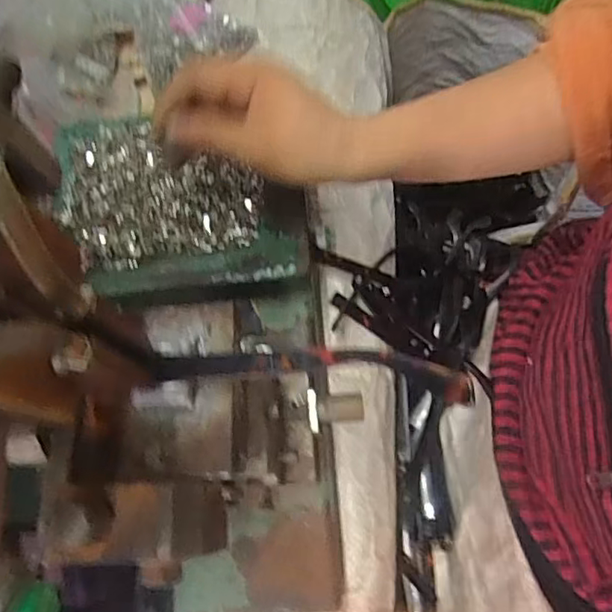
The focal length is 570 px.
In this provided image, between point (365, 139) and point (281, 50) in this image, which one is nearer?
point (365, 139)

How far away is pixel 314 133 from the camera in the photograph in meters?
0.38

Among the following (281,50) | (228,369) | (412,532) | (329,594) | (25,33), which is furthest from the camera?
(281,50)

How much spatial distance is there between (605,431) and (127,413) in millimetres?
239

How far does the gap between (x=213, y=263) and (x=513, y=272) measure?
322mm

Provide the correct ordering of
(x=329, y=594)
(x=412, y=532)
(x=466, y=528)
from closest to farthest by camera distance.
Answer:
1. (x=329, y=594)
2. (x=466, y=528)
3. (x=412, y=532)

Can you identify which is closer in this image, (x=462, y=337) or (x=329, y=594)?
(x=329, y=594)

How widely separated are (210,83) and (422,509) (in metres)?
0.40

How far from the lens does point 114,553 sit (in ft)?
0.76

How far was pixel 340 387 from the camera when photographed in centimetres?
47.5

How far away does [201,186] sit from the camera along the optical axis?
0.47m

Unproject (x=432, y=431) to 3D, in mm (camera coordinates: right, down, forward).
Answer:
(117, 116, 529)

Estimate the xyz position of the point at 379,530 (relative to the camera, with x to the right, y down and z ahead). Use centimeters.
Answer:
(5.6, 17.0, 43.3)

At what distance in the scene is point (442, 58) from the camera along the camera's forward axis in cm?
76.7

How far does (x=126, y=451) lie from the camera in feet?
0.85

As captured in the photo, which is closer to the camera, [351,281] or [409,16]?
[351,281]

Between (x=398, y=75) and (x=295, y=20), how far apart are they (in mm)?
157

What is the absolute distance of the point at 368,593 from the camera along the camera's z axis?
413mm

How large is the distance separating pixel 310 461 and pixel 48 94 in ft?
1.49

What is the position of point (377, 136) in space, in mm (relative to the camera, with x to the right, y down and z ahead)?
(48, -115, 385)

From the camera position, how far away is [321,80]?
721mm

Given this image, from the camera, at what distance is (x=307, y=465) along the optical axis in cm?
37.4
